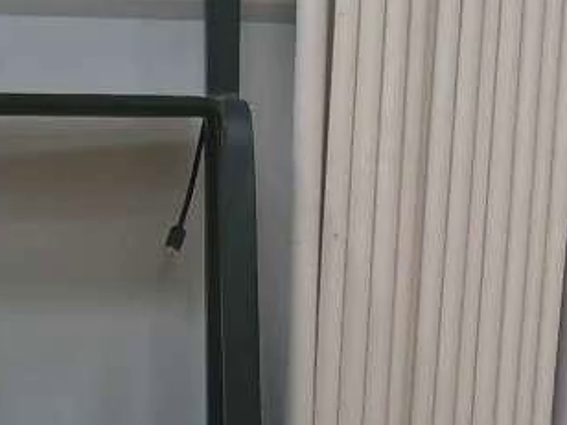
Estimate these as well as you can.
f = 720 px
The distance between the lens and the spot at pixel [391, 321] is nine hundred sixty-five millimetres.
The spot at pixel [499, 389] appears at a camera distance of one thousand four millimetres.
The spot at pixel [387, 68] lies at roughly nine hundred eighteen millimetres from the camera.
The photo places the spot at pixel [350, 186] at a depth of nine hundred thirty millimetres.
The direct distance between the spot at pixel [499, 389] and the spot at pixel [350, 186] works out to three hundred sixty-five millimetres.
